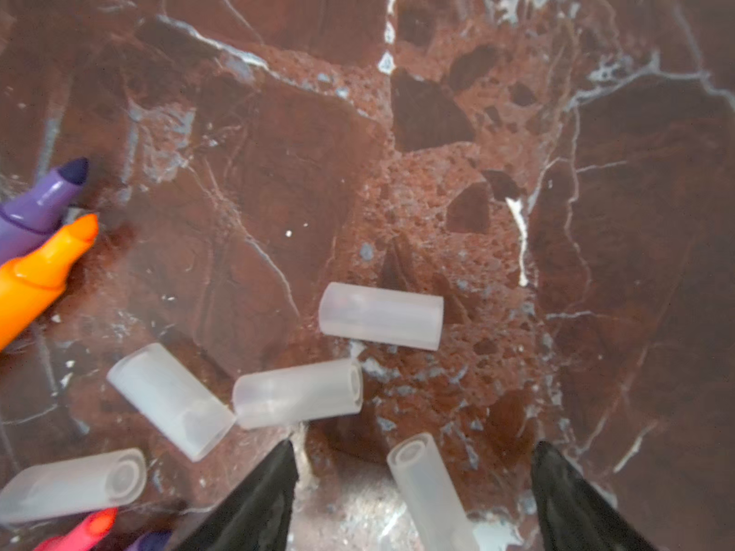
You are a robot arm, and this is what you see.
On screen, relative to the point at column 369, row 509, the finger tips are higher.
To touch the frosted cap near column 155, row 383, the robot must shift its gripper 0.08 meters to the left, 0.02 meters up and 0.01 meters forward.
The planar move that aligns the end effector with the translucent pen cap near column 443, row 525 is 0.01 meters to the right and 0.02 meters down.
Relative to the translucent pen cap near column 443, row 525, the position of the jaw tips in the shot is higher.
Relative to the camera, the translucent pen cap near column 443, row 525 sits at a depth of 0.10 meters.
